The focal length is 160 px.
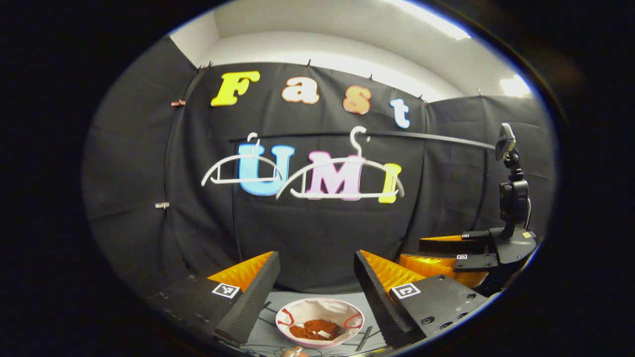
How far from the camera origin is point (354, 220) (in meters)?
0.887

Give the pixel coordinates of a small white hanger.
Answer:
(241, 171)

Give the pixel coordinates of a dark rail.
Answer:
(397, 135)

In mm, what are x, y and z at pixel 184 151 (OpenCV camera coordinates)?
(-774, -190, 666)

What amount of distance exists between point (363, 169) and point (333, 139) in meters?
0.257

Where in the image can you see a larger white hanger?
(341,174)

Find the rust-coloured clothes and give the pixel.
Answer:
[314,329]

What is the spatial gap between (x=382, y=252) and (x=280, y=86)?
1387mm

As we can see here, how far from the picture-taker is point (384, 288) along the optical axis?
77 mm

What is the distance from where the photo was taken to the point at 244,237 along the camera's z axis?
780mm

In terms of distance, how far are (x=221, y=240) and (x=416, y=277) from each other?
39.58 inches

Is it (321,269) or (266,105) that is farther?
(321,269)

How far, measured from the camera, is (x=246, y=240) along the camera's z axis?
0.783 meters

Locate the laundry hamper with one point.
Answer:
(320,308)

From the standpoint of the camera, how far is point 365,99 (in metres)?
0.861

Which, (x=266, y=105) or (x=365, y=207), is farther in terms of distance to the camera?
(x=365, y=207)

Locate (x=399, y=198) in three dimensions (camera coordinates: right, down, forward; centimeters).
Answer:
(52.7, 13.4, 91.8)

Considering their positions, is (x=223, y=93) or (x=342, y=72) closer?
(x=223, y=93)

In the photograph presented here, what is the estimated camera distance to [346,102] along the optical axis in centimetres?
84.2

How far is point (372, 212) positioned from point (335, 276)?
0.568m

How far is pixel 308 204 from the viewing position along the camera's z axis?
0.835 m

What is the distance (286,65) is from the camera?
76.9 cm
